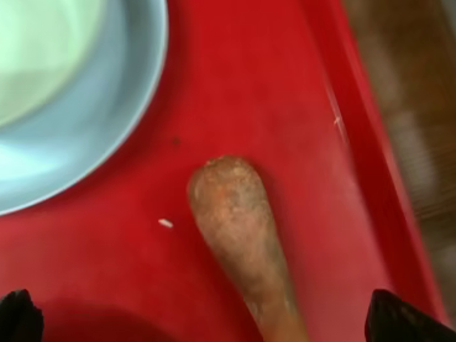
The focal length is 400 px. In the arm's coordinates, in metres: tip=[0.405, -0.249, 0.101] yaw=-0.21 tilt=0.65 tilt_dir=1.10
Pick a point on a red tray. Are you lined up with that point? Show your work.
Red tray: pixel (147, 316)
Spot straight below the gripper: (161, 273)
Error right in the picture ≈ -0.006 m
Error up in the picture ≈ -0.021 m
Picture right, in the arm's axes = (cos(yaw), sin(yaw)) = (cos(-0.21), sin(-0.21)) = (0.978, -0.208)
Picture up, in the arm's axes = (-sin(yaw), cos(yaw)) = (0.208, 0.978)
Move = error right × picture right + error up × picture up = -0.006 × (0.978, -0.208) + (-0.021) × (0.208, 0.978) = (-0.010, -0.019) m
New position = tip + move = (0.405, -0.249) + (-0.010, -0.019) = (0.395, -0.268) m
Distance to move = √((-0.010)² + (-0.019)²) = 0.021 m
Lined up (within 0.02 m)? 0.021 ≥ 0.02, so no
